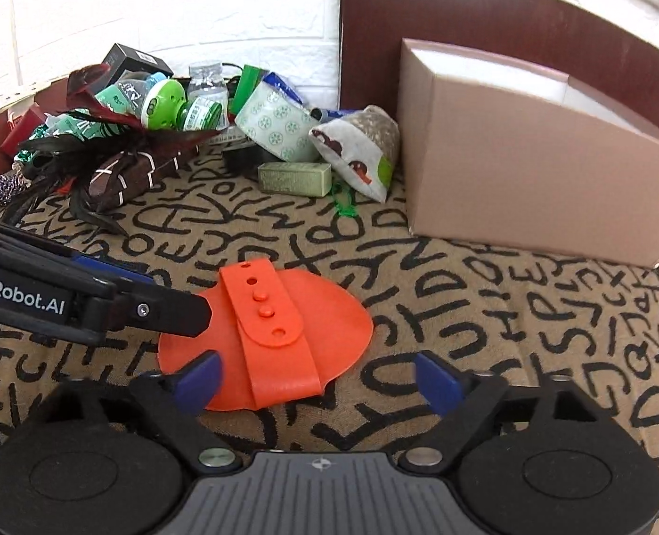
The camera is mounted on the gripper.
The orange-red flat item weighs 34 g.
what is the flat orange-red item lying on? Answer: a brown cloth with black letters
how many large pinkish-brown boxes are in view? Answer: There is one large pinkish-brown box.
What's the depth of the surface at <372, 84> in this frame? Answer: 17.4 inches
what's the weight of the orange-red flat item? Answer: 34 g
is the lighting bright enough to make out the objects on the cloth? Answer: yes, bright and clear
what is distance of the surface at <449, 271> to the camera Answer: 8.7 inches
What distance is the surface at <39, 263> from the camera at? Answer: 2.7 inches
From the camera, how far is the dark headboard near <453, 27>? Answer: 14.6 inches
